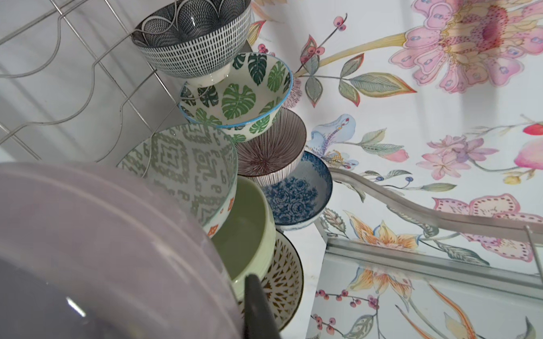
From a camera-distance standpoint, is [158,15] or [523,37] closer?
[158,15]

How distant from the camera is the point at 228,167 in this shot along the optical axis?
21.6cm

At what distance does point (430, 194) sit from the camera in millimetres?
545

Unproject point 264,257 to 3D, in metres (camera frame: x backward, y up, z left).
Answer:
(-0.228, -0.065, 0.009)

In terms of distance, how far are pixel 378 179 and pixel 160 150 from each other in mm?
448

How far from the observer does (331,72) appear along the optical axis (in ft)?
1.37

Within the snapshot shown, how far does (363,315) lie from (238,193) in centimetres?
54.9

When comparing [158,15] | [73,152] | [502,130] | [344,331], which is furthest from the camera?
[344,331]

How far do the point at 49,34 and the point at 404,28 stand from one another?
38.6 cm

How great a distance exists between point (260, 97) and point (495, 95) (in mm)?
294

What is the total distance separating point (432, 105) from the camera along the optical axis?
0.41 metres

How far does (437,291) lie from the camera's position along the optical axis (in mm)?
657

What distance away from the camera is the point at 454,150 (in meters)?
0.46

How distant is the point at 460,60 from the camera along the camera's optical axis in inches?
13.93

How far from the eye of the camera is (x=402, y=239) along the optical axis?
2.197 ft

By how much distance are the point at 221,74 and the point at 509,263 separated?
0.64m

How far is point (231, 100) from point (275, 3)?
14.8 cm

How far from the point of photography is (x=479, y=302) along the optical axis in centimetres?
62.3

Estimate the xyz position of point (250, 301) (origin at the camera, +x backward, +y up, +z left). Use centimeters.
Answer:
(-8.2, -3.5, 0.7)

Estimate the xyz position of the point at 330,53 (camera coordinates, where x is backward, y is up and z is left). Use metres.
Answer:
(-0.394, 0.160, -0.082)

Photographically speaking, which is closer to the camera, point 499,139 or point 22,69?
point 22,69

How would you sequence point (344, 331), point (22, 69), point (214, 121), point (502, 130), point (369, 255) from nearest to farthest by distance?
point (22, 69)
point (214, 121)
point (502, 130)
point (344, 331)
point (369, 255)

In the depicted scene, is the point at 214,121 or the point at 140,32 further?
the point at 214,121
